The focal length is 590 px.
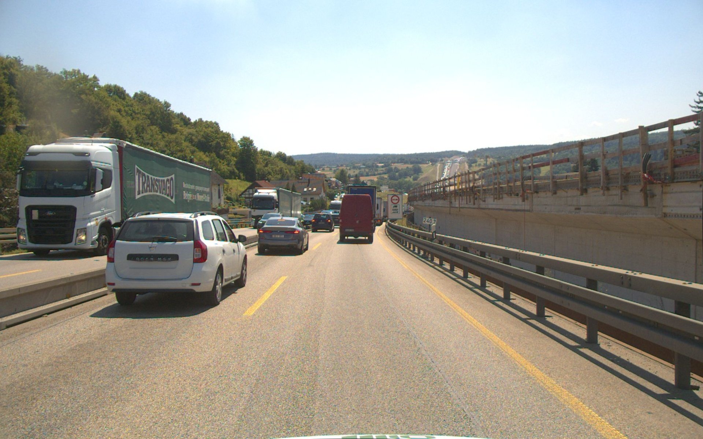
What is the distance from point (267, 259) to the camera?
20444mm

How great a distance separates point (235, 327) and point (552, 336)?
4260 millimetres

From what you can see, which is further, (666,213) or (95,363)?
(666,213)

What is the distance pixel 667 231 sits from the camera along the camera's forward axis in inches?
647

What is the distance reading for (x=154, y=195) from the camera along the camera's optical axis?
86.1ft

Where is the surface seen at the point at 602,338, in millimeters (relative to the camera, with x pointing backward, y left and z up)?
(-7716, -3201, -1530)

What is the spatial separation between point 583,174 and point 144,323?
51.2 ft

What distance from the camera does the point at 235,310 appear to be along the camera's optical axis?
9.65 metres

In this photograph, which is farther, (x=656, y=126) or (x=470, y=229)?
(x=470, y=229)

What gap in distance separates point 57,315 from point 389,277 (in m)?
8.02

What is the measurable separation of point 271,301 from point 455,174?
33261 millimetres

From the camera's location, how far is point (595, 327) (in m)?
7.47

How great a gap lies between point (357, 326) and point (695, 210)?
972cm

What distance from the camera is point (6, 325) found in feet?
25.5

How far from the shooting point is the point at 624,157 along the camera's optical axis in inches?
665

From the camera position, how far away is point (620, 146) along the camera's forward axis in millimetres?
16920

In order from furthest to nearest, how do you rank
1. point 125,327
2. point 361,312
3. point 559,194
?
point 559,194
point 361,312
point 125,327

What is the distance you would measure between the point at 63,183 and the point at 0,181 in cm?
4420

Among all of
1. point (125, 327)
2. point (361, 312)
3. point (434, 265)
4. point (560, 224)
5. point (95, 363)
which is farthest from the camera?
point (560, 224)

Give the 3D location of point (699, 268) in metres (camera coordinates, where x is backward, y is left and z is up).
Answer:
(-15.33, -8.87, -1.30)

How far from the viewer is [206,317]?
29.4ft

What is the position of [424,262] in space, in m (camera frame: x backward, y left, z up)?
(-19.86, -2.28, -1.50)

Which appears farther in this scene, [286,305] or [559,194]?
[559,194]
